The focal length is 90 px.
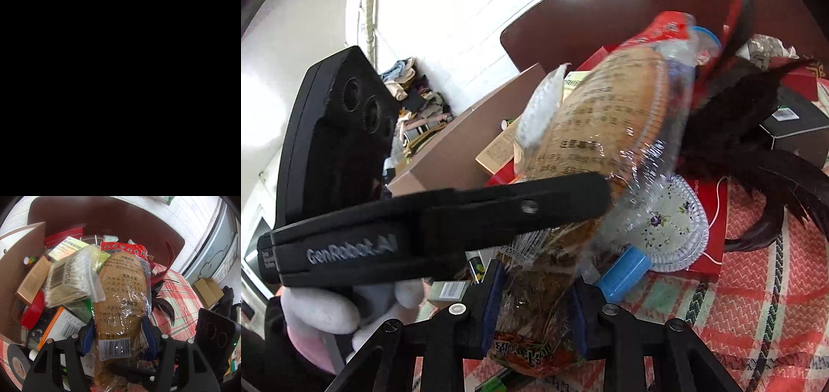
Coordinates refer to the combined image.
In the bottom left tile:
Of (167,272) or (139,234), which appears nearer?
(139,234)

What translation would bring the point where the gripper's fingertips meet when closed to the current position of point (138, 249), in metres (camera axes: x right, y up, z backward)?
(0.036, 0.124, -0.035)

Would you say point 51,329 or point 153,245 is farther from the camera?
point 153,245

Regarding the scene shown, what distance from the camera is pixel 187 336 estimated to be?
21.3 centimetres

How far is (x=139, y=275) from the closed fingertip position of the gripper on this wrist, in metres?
0.069

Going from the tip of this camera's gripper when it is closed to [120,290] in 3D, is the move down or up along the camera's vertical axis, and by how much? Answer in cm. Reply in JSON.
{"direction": "up", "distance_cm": 4.0}

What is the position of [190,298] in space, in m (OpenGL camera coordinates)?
(0.391, -0.019, -0.406)

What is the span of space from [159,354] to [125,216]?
1.414ft

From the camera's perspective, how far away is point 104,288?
109mm

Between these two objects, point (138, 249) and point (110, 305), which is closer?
point (110, 305)

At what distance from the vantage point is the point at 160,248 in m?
0.428

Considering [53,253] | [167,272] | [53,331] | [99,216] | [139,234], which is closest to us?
[53,331]

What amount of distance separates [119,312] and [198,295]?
1.259 meters

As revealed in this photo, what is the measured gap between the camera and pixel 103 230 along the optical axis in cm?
31.4

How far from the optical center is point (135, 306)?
11.5cm

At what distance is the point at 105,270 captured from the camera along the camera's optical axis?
12.0 cm

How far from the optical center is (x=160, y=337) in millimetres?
75

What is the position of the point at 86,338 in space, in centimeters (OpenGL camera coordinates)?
(-3.1, -4.1, -7.4)

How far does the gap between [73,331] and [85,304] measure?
3.9 centimetres

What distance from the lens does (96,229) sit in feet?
0.983

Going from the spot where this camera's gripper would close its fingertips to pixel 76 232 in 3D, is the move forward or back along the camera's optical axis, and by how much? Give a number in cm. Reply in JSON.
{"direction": "forward", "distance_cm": 8.3}

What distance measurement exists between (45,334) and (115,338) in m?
0.085

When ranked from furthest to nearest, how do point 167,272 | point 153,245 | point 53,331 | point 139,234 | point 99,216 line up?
point 167,272 > point 153,245 > point 139,234 > point 99,216 > point 53,331

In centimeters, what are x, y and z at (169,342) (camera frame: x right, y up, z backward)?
(4.3, -4.2, -6.5)

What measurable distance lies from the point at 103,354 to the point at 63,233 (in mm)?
329

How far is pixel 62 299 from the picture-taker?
0.096 m
